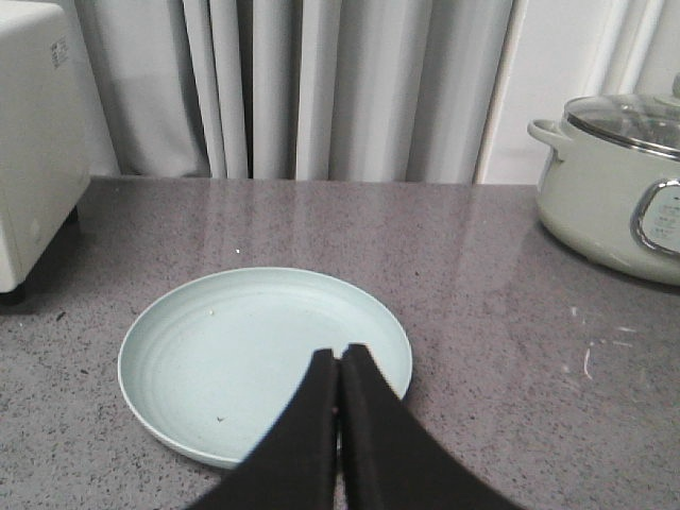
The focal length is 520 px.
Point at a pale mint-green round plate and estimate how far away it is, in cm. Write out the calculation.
Pixel: (214, 358)
Opposite edges: (131, 407), (381, 303)
Apparent span = sqrt((381 - 131)^2 + (407 - 303)^2) = 271 px
Actual span: about 19.7 cm
Depth = focal length * actual span / apparent span = 520 * 19.7 / 271 = 37.8 cm
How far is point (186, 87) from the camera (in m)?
0.662
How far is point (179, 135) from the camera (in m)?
0.691
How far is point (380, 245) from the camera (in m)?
0.573
